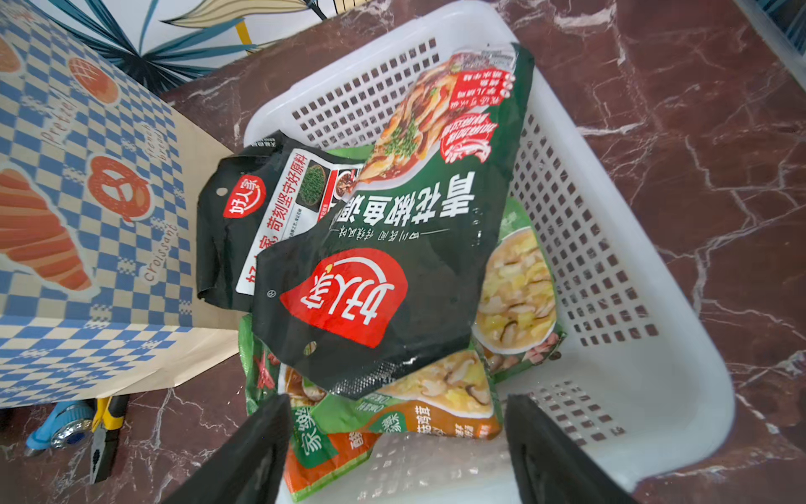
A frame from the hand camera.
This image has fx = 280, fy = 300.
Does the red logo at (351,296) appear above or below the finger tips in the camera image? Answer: above
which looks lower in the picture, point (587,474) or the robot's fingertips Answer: point (587,474)
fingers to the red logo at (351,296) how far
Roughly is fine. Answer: 9 centimeters
